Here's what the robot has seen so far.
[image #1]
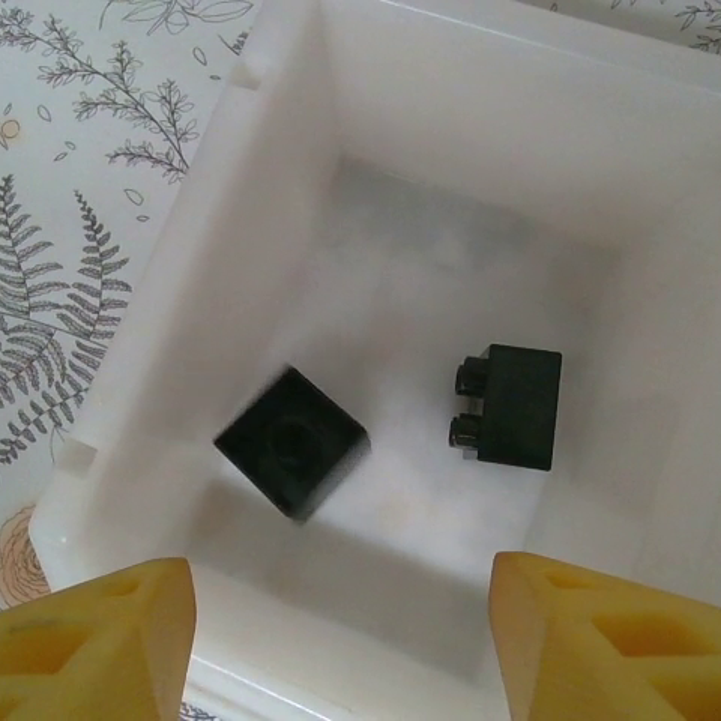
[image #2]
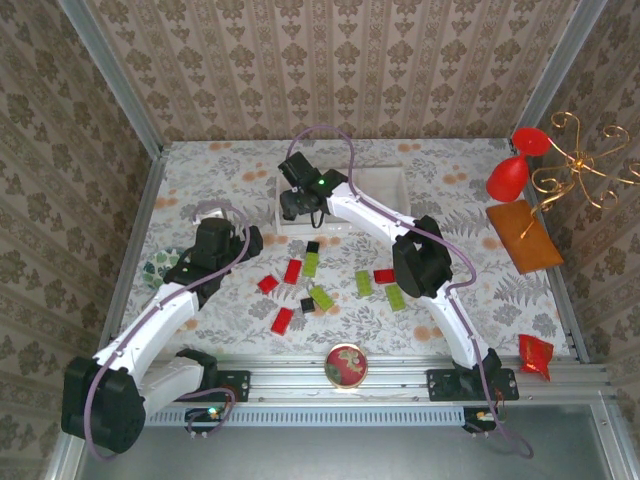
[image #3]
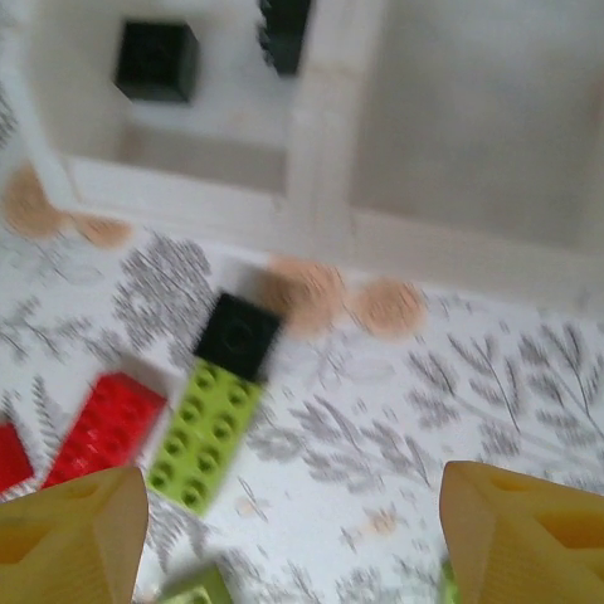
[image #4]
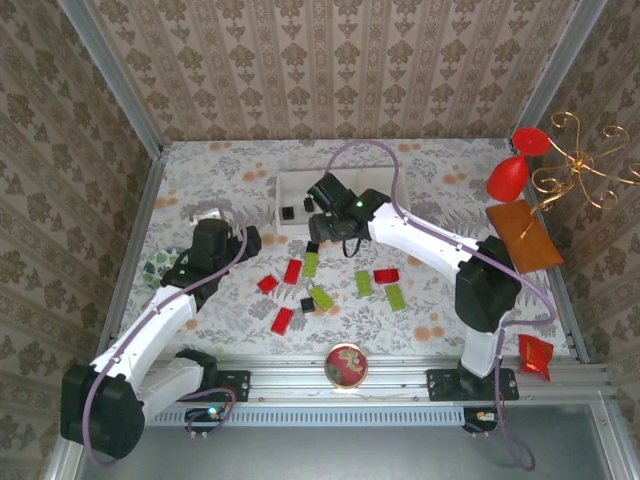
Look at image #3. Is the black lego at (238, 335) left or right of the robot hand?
left
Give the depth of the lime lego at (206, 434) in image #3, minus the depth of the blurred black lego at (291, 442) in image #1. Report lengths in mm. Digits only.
48
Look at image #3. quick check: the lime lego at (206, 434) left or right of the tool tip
left
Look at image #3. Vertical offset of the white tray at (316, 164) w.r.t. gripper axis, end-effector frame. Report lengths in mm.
up 43
